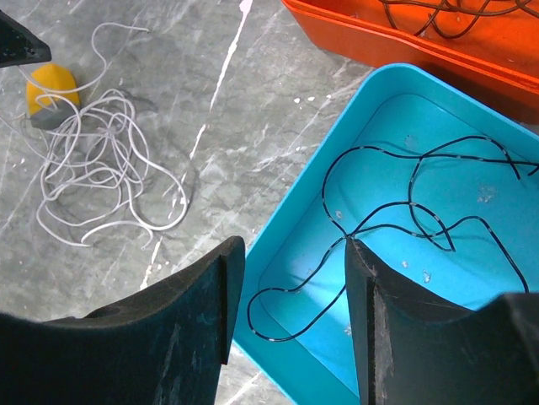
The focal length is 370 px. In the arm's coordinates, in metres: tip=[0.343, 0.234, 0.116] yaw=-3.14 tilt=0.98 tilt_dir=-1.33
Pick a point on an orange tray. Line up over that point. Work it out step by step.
Orange tray: at (525, 92)
Spot straight below the gripper: (353, 238)
Gap right in the image ≈ 0.097 m
Gap up in the image ≈ 0.072 m
Image right, in the arm's axes = (cos(yaw), sin(yaw)) = (cos(-3.14), sin(-3.14)) = (-1.000, -0.002)
Image up, in the arm's axes = (-sin(yaw), cos(yaw)) = (0.002, -1.000)
Move = gap right · image right + gap up · image up = 0.097 · (-1.000, -0.002) + 0.072 · (0.002, -1.000) = (-0.097, -0.072) m
Target = tip + move = (0.343, 0.234) + (-0.097, -0.072) = (0.246, 0.162) m
Length of the move = √((-0.097)² + (-0.072)²) = 0.121 m
Already lined up (within 0.02 m)? 0.121 ≥ 0.02, so no
